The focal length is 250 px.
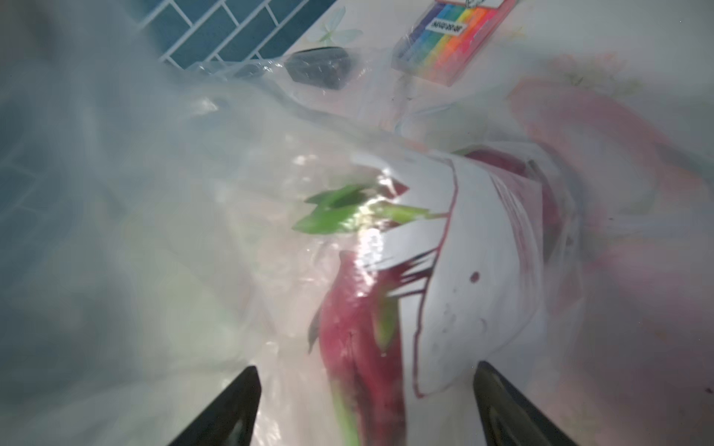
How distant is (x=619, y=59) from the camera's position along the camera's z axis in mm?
248

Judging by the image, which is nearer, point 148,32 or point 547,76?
point 547,76

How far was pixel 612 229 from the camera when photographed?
0.201m

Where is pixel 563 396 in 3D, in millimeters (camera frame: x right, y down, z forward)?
(143, 109, 176)

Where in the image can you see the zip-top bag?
(173, 201)

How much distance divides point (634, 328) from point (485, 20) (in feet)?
1.087

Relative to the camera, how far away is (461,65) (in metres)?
0.306

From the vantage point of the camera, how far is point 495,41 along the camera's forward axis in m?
0.303

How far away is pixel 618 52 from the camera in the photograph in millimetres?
250

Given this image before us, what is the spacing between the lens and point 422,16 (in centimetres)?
34.7

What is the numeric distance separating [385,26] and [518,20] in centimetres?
18.2

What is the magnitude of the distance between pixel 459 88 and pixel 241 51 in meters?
0.432

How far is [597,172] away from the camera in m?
0.219

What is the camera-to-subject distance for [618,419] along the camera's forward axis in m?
0.164

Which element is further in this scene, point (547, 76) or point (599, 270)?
point (547, 76)

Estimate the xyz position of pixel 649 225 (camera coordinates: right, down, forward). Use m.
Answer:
(0.223, -0.004, 0.193)

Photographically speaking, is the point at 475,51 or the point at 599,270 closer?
the point at 599,270

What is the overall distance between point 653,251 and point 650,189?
49 millimetres
